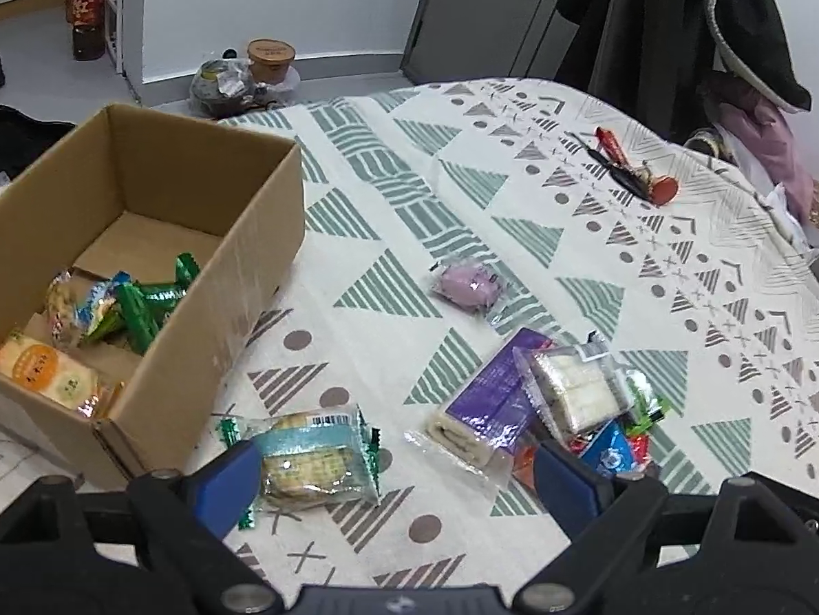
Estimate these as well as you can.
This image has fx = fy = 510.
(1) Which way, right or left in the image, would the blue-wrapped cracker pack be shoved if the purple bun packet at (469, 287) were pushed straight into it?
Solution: left
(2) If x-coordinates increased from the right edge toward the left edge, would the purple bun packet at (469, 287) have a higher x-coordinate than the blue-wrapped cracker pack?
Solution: no
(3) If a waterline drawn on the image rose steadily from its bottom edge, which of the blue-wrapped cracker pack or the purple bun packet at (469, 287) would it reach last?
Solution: the purple bun packet
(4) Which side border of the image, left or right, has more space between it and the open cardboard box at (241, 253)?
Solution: right
